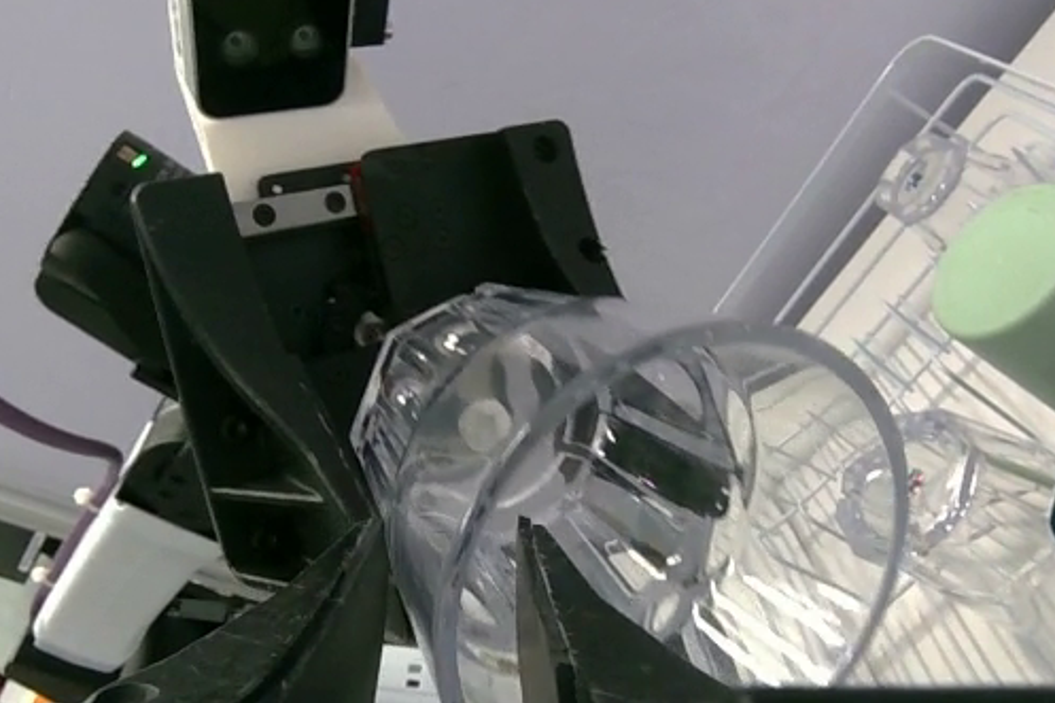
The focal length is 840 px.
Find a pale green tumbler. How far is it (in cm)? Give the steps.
Position in the image: (1041, 275)
Endpoints: (1036, 185), (1036, 396)
Span in the image = 396 - 185 = 211 px
Real span: about 7.4 cm
Distance = focal length * real span / span in the image = 840 * 7.4 / 211 = 29.5 cm
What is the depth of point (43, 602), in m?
0.472
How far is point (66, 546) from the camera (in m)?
0.474
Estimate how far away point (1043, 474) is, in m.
0.336
